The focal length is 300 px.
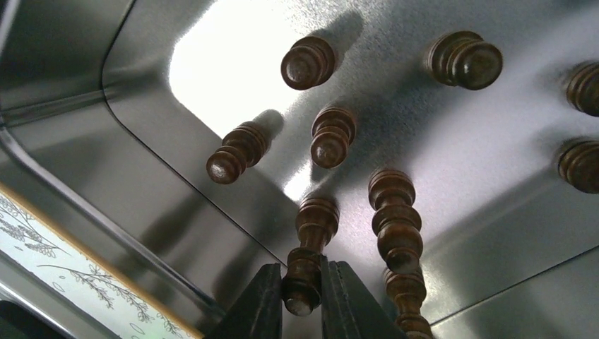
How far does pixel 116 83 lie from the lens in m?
0.120

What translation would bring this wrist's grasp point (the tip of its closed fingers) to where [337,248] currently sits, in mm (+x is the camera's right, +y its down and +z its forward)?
(14, 1, 41)

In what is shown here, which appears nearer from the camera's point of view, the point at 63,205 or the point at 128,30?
the point at 63,205

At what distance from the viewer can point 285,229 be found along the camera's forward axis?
136 mm

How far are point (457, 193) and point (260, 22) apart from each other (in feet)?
0.312

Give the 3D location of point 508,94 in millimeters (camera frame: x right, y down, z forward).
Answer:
(68, -25, 99)

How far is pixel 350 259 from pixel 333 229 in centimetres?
2.4

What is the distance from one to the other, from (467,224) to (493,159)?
0.093 ft

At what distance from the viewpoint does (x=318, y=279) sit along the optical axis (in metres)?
0.089

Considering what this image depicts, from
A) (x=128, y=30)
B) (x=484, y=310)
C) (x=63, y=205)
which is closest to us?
(x=63, y=205)

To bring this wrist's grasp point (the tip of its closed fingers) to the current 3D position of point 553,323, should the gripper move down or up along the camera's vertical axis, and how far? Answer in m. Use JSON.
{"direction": "down", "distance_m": 0.033}

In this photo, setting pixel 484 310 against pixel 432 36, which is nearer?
pixel 432 36

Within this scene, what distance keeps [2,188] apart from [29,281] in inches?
6.41

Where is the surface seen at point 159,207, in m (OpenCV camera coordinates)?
(-0.054, 0.014, 0.115)

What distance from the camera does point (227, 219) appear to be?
0.456 ft

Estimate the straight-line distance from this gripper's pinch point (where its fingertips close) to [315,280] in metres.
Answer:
0.008

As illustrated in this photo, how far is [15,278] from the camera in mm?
195

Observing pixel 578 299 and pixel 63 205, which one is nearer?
pixel 63 205

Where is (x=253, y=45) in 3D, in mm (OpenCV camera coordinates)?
(-16, -44, 106)

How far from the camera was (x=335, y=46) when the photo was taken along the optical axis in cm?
10.2

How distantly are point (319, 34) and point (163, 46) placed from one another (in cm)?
5.8

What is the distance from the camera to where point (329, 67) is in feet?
0.311

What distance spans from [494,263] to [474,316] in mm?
30

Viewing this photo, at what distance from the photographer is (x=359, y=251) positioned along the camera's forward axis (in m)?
0.135

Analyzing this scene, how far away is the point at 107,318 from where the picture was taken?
0.642 ft

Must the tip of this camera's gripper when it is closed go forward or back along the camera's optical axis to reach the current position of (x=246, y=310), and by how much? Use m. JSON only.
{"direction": "back", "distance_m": 0.032}

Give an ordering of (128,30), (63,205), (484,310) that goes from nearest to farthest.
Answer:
(63,205) → (128,30) → (484,310)
